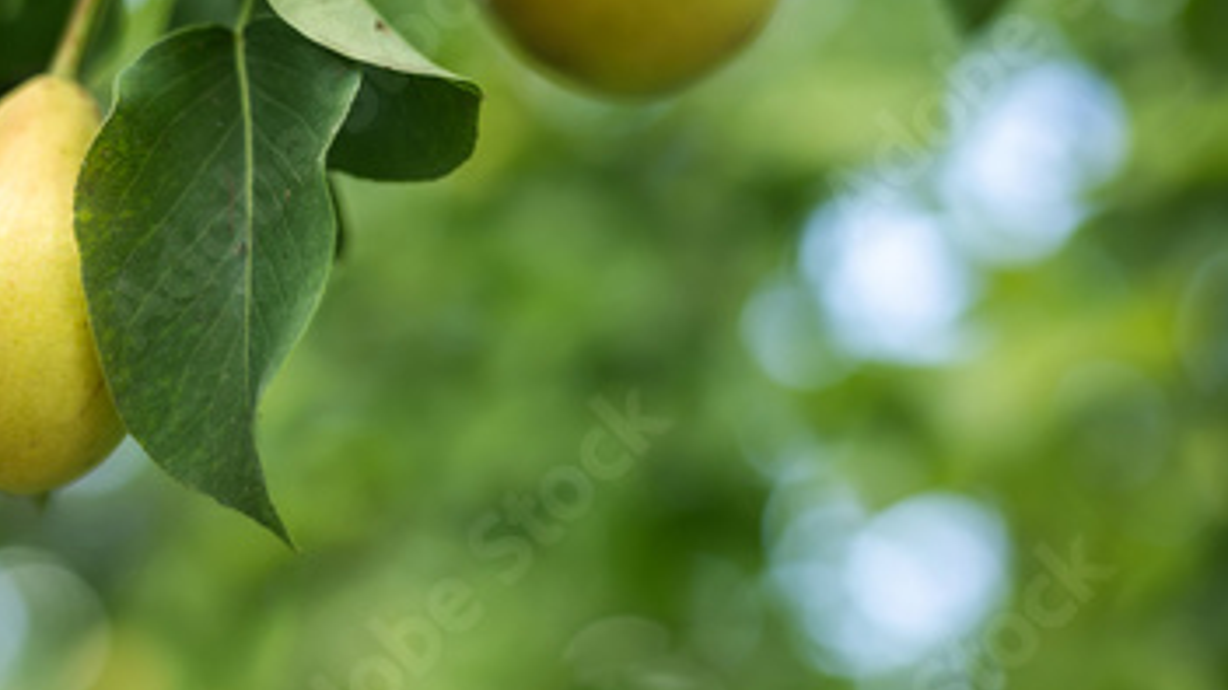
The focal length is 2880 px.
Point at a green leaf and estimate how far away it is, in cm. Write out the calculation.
Position in the image: (211, 243)
Endpoints: (183, 481), (232, 33)
Span in pixels = √((232 - 183)² + (481 - 33)²) = 451 px
Physical span ≈ 8.8 cm
Depth = focal length · physical span / span in pixels = 2880 · 8.8 / 451 = 56.2 cm
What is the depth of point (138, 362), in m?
0.554
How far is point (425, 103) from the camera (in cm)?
58.5
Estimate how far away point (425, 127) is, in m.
0.586
